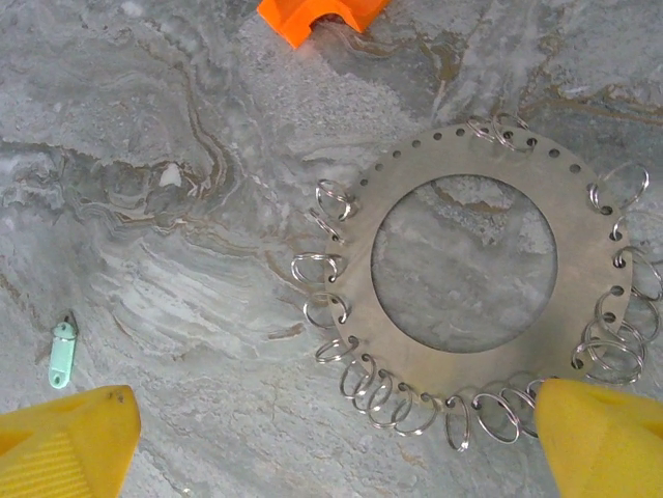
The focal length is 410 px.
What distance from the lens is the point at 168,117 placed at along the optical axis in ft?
1.00

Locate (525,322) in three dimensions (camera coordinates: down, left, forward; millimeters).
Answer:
(32, -85, 178)

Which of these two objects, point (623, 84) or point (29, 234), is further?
point (29, 234)

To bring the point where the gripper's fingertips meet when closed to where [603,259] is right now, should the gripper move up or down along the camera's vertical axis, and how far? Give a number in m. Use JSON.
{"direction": "up", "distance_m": 0.031}

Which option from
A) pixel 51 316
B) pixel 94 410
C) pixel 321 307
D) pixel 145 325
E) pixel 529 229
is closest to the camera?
pixel 94 410

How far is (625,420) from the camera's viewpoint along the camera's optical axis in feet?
0.23

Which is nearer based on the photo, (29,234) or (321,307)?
(321,307)

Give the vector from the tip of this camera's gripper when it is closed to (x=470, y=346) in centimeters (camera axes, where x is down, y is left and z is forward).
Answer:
(0.9, -6.3, 9.3)

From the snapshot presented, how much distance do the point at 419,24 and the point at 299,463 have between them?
0.816ft

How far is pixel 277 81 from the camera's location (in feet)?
0.87

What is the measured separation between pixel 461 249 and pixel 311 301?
0.09 metres

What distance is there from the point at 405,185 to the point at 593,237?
3.47 inches

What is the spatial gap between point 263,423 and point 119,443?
147 mm

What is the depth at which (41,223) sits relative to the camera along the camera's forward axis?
13.72 inches

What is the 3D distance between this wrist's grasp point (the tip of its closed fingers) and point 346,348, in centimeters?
11.9

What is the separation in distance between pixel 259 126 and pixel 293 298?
0.12 metres

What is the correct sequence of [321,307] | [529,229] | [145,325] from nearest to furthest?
1. [529,229]
2. [321,307]
3. [145,325]

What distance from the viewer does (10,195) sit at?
379 mm

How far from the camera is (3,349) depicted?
1.113 feet

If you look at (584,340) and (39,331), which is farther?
(39,331)

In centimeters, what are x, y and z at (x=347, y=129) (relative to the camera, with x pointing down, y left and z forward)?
(-7.0, -0.9, 23.5)

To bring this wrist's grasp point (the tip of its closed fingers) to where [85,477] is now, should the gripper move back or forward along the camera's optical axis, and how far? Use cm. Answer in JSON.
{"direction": "back", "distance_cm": 1.7}

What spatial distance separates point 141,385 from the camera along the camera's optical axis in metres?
0.27

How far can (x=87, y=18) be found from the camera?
0.38 meters

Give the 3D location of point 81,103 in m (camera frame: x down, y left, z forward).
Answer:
(-0.130, 0.224, 0.357)

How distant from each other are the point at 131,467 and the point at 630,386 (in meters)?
0.28

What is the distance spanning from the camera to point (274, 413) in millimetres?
222
